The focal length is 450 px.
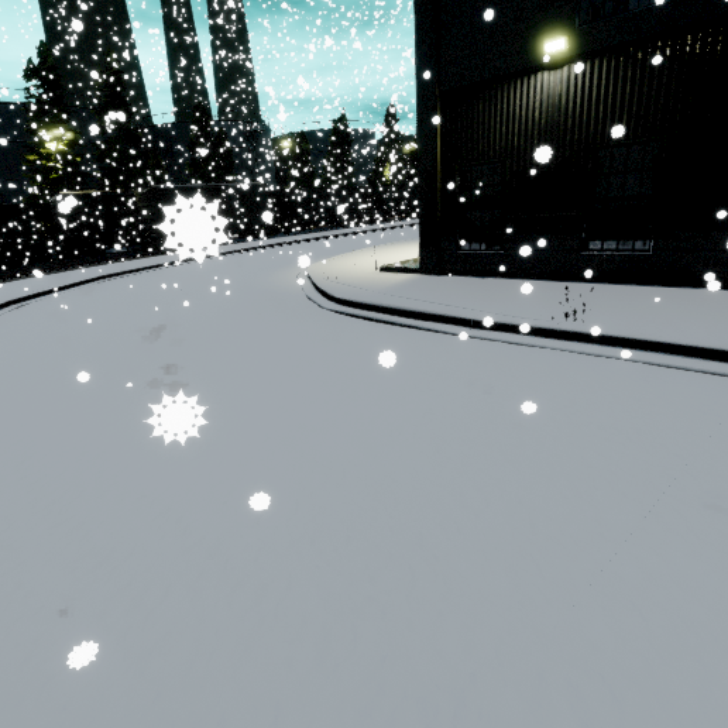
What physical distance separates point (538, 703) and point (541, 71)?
12.8m

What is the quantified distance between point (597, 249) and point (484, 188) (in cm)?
346

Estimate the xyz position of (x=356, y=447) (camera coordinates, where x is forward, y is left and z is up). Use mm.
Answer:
(5135, 112, -942)

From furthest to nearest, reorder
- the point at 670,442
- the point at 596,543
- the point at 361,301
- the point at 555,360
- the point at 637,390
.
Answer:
the point at 361,301 > the point at 555,360 > the point at 637,390 > the point at 670,442 > the point at 596,543

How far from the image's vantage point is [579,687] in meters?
2.61

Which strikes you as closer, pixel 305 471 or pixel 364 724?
pixel 364 724

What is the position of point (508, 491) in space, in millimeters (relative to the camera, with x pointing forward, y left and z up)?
(4281, -1300, -1162)

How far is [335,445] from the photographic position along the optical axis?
5.21 m

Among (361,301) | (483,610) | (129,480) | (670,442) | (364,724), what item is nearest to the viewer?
(364,724)

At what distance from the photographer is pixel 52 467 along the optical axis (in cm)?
500

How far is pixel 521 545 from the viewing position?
3.62 meters

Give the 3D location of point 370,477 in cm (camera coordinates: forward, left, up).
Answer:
(456, -4, -113)

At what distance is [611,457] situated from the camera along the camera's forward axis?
4746 millimetres

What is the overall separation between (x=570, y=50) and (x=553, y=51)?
357 millimetres

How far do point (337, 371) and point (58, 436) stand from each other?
4.11m

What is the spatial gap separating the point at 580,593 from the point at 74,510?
4401 mm

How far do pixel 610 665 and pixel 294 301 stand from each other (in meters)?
11.9

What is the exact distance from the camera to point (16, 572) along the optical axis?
11.4 feet

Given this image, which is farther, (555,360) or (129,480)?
(555,360)

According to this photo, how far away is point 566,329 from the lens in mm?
8103

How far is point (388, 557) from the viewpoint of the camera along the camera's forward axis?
3545mm

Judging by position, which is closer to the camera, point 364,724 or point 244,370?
point 364,724

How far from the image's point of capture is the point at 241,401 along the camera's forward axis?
6526 mm
